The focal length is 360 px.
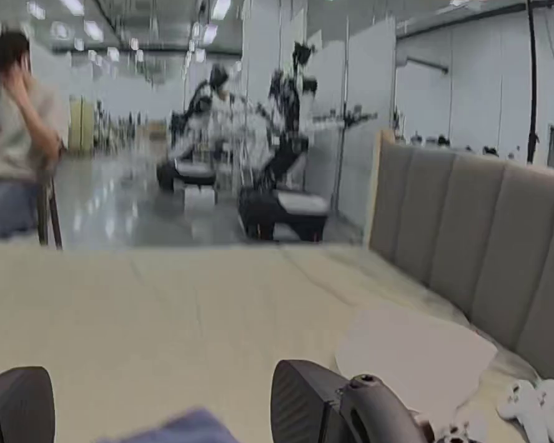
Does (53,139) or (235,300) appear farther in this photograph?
(53,139)

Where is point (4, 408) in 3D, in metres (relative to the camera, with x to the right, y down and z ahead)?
(-0.053, 0.041, 0.052)

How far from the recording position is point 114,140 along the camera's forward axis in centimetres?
658.1

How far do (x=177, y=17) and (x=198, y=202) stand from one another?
5666 millimetres

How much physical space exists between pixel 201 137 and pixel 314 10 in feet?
14.462

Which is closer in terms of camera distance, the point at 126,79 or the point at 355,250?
the point at 355,250

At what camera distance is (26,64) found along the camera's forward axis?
3.827ft

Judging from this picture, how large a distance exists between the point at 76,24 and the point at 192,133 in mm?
4723

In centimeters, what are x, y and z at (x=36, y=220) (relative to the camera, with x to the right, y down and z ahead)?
(-95.1, 0.3, 118.9)

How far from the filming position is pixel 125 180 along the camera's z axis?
457.8 cm

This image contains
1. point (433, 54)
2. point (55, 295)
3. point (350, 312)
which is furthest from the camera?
point (433, 54)

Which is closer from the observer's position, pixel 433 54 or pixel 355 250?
pixel 355 250

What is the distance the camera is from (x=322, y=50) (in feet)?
12.602

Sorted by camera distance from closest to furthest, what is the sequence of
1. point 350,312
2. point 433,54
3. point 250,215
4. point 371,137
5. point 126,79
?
point 350,312
point 250,215
point 371,137
point 126,79
point 433,54

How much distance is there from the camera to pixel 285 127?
9.181 ft

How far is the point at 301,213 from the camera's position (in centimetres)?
268.9

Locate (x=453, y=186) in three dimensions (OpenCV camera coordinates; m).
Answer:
(0.439, -0.079, 0.826)

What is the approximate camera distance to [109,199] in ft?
11.847

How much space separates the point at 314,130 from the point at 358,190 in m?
0.884

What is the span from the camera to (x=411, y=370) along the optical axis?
48.6 centimetres

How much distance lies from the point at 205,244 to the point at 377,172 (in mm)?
1655

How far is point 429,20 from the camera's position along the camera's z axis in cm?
702.9

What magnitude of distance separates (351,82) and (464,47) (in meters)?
5.631
